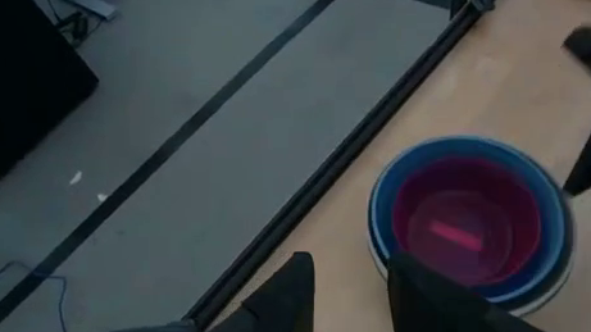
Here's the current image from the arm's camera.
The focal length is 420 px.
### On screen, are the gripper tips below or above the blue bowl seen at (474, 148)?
below

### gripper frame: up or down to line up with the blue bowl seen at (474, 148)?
down

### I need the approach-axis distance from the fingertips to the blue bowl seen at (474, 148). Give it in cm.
27.4 cm

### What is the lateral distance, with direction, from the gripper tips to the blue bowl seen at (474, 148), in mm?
132 mm to the right

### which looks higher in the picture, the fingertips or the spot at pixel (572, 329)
the fingertips

